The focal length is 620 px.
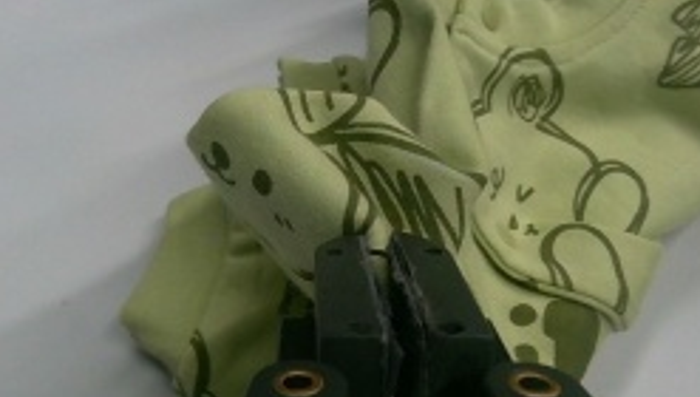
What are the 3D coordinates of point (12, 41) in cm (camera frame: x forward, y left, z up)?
(25.0, 13.8, 6.4)

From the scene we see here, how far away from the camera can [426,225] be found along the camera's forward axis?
139 millimetres

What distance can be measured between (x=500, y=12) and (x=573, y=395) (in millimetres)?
164

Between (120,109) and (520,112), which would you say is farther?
(120,109)

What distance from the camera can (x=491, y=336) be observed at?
7.8 centimetres

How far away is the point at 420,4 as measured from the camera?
0.186m

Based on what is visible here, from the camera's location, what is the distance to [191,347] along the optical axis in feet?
0.497

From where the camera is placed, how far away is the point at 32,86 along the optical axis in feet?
0.764

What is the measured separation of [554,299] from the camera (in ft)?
0.543

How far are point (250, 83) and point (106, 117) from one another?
63 millimetres

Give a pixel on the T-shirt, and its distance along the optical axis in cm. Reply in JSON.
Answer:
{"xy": [573, 89], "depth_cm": 20.7}

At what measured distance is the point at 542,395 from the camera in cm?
7.0

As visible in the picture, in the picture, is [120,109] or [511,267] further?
[120,109]

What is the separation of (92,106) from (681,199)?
0.210 metres

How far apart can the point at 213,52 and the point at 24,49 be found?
3.03 inches

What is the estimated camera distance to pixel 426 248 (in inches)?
4.13

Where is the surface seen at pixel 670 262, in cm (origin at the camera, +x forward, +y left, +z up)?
(24.7, -12.7, -2.6)

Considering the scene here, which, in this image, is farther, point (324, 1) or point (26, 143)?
point (324, 1)
